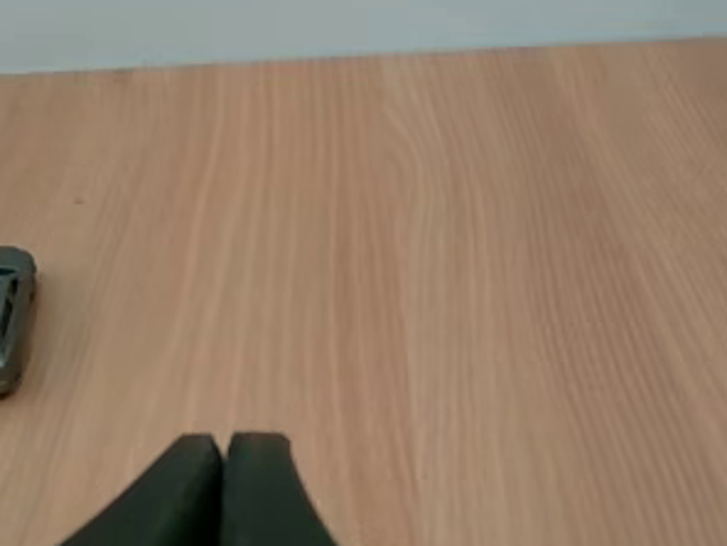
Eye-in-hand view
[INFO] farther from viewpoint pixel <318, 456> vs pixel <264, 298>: pixel <264, 298>
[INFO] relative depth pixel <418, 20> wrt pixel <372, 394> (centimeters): 17
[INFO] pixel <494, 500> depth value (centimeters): 27
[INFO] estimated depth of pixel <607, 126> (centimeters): 42
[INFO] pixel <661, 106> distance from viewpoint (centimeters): 43
